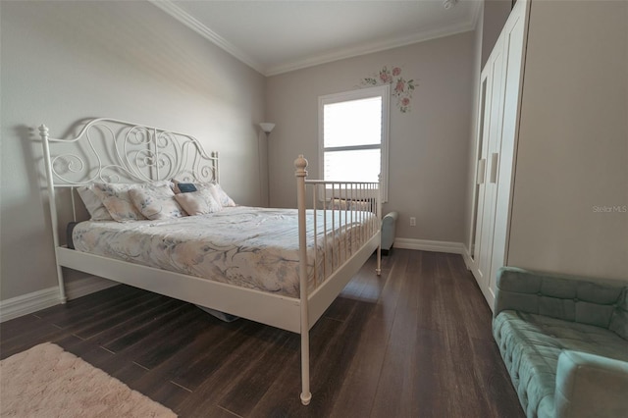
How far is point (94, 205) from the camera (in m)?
1.90
